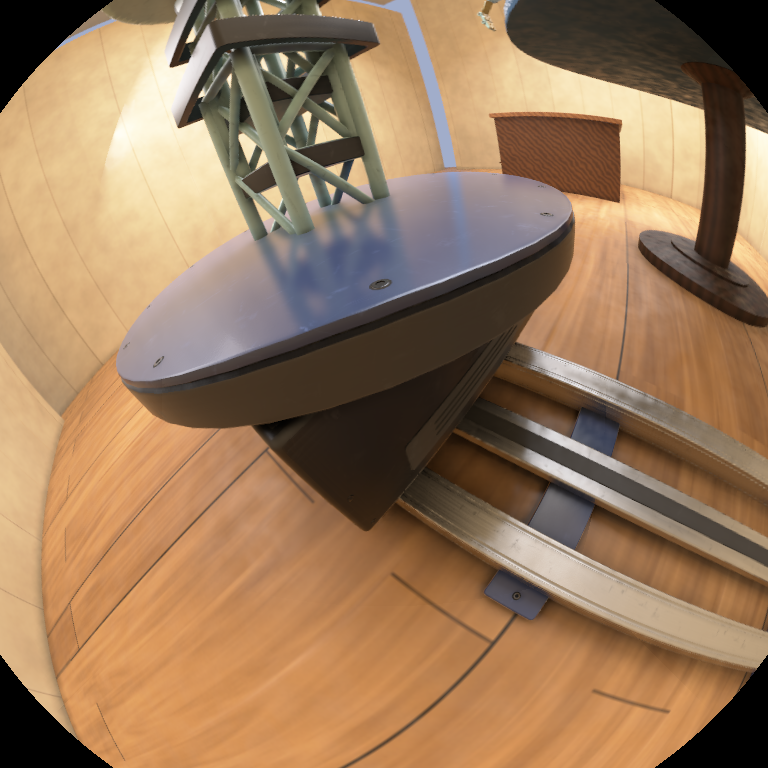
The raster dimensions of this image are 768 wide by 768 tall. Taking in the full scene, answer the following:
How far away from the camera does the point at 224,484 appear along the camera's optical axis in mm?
370

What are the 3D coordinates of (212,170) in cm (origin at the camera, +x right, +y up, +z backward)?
(-110.1, 137.1, -121.2)

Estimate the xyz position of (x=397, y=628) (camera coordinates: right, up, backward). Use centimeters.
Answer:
(1.3, -23.7, -20.2)

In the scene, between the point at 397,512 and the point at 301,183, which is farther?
the point at 301,183

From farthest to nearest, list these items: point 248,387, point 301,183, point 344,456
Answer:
point 301,183 > point 344,456 > point 248,387

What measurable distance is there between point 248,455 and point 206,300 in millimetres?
310

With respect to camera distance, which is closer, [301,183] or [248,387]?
[248,387]

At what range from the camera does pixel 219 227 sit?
1.443 meters

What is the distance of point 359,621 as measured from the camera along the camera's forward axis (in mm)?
214

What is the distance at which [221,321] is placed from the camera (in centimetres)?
11.9

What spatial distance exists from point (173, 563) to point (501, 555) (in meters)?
0.445

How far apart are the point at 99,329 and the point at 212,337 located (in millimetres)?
1935

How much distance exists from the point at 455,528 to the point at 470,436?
0.112 meters

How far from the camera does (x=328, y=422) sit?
0.131 meters

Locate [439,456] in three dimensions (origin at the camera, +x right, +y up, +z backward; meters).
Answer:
(0.067, -0.087, -0.328)

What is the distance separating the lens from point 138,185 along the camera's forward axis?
2.991 feet

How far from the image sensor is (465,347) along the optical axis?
0.112 meters

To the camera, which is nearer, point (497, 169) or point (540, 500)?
point (540, 500)

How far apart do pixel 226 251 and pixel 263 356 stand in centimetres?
30.3

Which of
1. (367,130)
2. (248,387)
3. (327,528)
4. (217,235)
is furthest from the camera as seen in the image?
(217,235)

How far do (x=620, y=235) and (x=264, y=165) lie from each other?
1.114m

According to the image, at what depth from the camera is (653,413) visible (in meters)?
0.232

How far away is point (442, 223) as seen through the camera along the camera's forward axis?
0.139 meters
